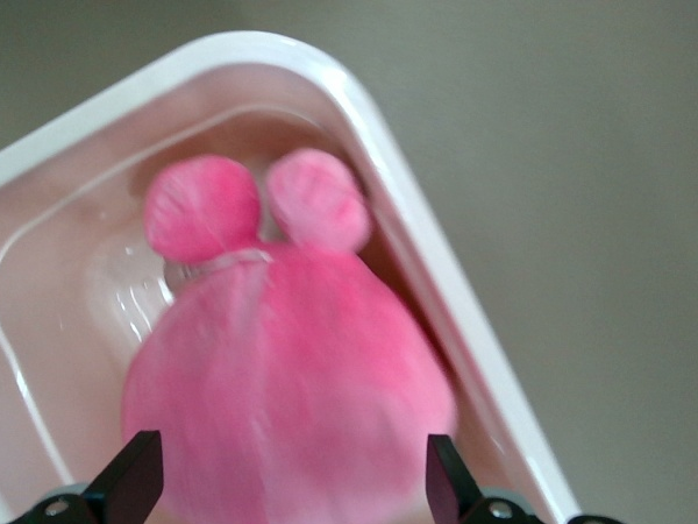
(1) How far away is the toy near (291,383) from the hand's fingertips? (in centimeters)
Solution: 2.9 cm away.
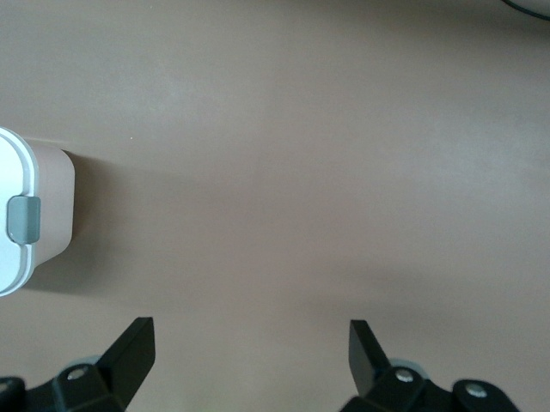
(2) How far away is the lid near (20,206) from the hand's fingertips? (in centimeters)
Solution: 41.9 cm away.
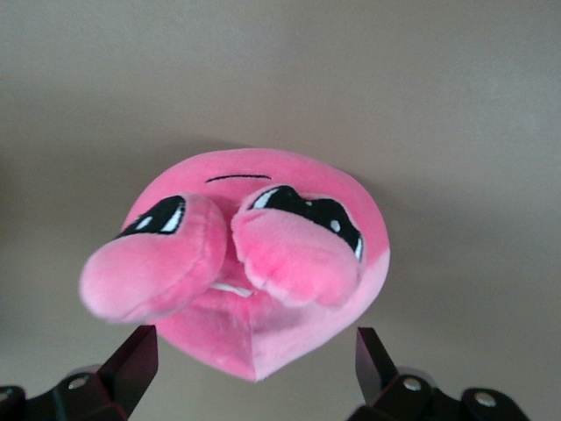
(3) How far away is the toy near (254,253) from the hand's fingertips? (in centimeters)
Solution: 6.0 cm away.
